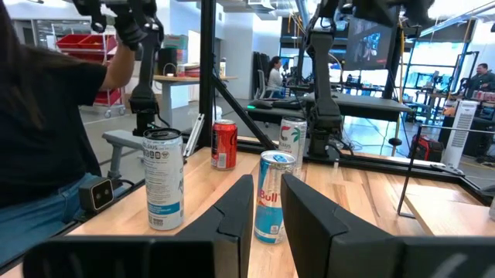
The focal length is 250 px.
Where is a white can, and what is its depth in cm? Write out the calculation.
Position in the image: (291, 139)
Edges: (279, 145), (304, 148)
Size in the image = sqrt((304 - 279)^2 + (148 - 145)^2) = 25 px
Physical size: about 5.7 cm
Depth = focal length * physical size / size in the image = 250 * 5.7 / 25 = 57.0 cm
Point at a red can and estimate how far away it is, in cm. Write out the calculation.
Position in the image: (224, 136)
Edges: (223, 169), (225, 120)
Size in the image = sqrt((225 - 223)^2 + (169 - 120)^2) = 49 px
Physical size: about 12.3 cm
Depth = focal length * physical size / size in the image = 250 * 12.3 / 49 = 62.8 cm
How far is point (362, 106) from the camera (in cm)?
112.1
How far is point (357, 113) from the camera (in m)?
1.14
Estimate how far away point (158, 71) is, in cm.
216.1
